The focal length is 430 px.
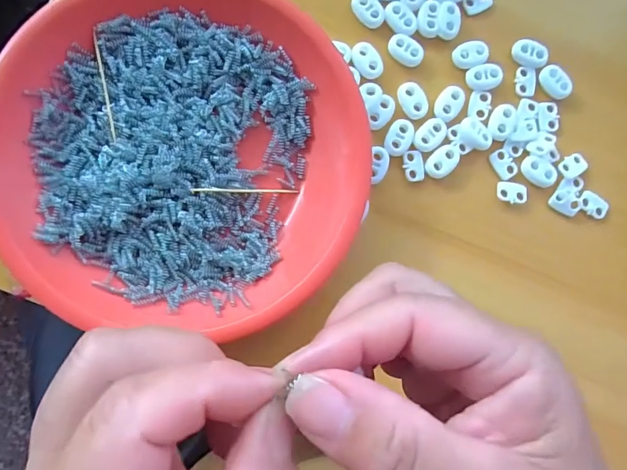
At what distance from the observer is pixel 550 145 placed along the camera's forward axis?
0.261 meters

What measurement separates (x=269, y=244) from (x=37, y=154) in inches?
5.08

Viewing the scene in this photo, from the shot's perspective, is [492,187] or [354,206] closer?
[354,206]

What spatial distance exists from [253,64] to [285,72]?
0.060ft

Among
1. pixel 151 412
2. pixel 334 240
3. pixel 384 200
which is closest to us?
pixel 151 412

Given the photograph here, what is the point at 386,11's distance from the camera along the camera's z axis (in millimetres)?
259

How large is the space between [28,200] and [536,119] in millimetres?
291

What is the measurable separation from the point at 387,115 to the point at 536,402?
182mm

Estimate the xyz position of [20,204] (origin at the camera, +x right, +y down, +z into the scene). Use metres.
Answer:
(-0.147, -0.015, 0.216)

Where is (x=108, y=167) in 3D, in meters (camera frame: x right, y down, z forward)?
(-0.108, -0.036, 0.227)

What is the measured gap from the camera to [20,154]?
0.719 feet

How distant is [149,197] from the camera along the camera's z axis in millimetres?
230

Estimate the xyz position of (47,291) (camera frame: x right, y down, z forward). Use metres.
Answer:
(-0.129, 0.027, 0.207)

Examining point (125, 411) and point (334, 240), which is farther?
point (334, 240)

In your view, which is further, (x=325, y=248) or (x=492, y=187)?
(x=492, y=187)

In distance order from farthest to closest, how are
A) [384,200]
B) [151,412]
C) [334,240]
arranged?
[384,200] → [334,240] → [151,412]

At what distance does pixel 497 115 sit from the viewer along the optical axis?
26.0 cm

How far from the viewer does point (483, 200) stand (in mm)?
259

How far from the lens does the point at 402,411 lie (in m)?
0.108

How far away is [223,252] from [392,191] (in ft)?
0.342

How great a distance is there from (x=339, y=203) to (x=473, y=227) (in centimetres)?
8.8

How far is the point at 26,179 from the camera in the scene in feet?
0.720

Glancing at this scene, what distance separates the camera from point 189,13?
0.236 metres
